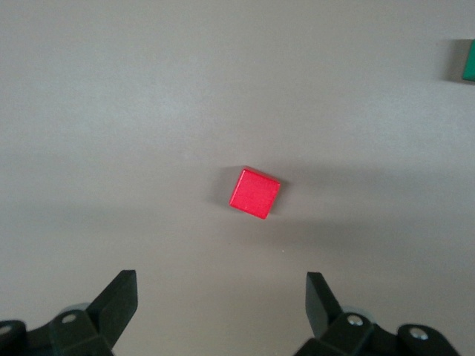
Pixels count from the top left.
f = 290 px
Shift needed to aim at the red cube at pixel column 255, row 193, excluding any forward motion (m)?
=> right: 0.030 meters, up: 0.030 meters
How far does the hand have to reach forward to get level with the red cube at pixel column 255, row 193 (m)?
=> approximately 0.195 meters
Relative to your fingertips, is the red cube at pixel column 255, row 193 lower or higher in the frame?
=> higher
